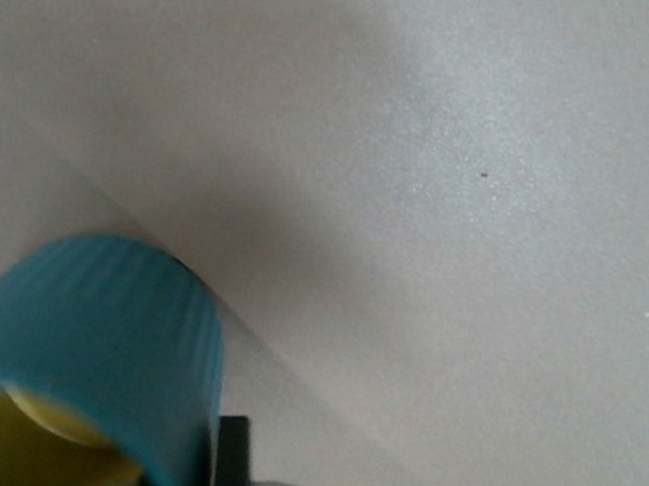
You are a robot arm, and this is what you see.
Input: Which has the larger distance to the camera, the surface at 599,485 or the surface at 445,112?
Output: The surface at 599,485
